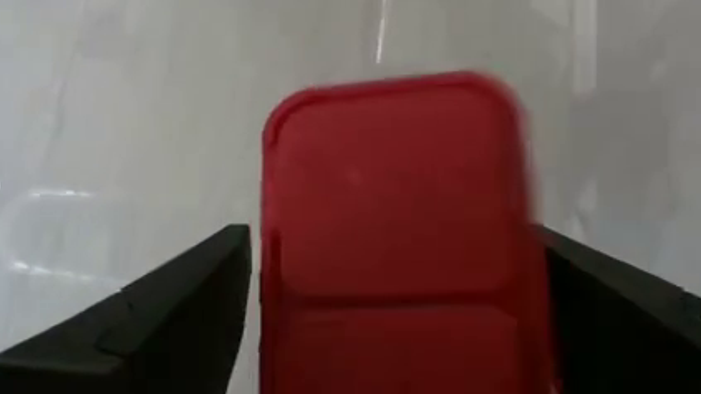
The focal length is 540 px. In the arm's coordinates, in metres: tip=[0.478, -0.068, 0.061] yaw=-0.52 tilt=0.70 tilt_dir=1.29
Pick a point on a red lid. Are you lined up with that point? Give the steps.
Red lid: pixel (398, 230)
Going straight down, the gripper lands at: (386, 246)
Offset right in the image ≈ 0.005 m
Offset up in the image ≈ -0.002 m
Image right, in the arm's axes = (cos(yaw), sin(yaw)) = (cos(-0.52), sin(-0.52)) = (0.868, -0.497)
Image up, in the arm's axes = (-sin(yaw), cos(yaw)) = (0.497, 0.868)
Move = offset right · image right + offset up · image up = 0.005 · (0.868, -0.497) + (-0.002) · (0.497, 0.868) = (0.003, -0.004) m
New position = tip + move = (0.478, -0.068) + (0.003, -0.004) = (0.481, -0.072) m
Length of the move = √(0.003² + (-0.004)²) = 0.005 m
Lined up (within 0.02 m)? 0.005 < 0.02, so yes
